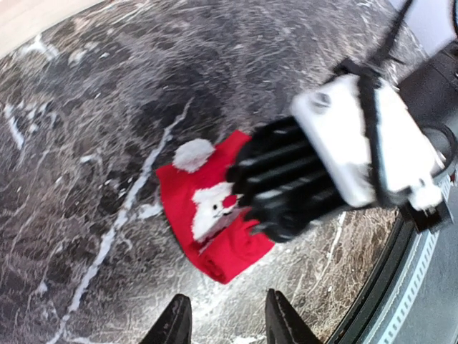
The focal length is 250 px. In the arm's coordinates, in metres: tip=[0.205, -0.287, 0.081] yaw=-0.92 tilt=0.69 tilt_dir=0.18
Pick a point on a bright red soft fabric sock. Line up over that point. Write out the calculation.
Bright red soft fabric sock: at (210, 229)
Going straight down, the gripper lands at: (189, 269)
Error right in the image ≈ 0.011 m
Error up in the image ≈ 0.028 m
Image right, in the arm's axes = (cos(yaw), sin(yaw)) = (cos(-0.92), sin(-0.92)) = (0.606, -0.796)
Image up, in the arm's axes = (-sin(yaw), cos(yaw)) = (0.796, 0.606)
Move = error right × image right + error up × image up = 0.011 × (0.606, -0.796) + 0.028 × (0.796, 0.606) = (0.029, 0.008) m
Target = tip + move = (0.205, -0.287) + (0.029, 0.008) = (0.234, -0.279) m
Distance to move = √(0.029² + 0.008²) = 0.030 m
Lined up before the move (within 0.02 m)? 0.030 ≥ 0.02, so no
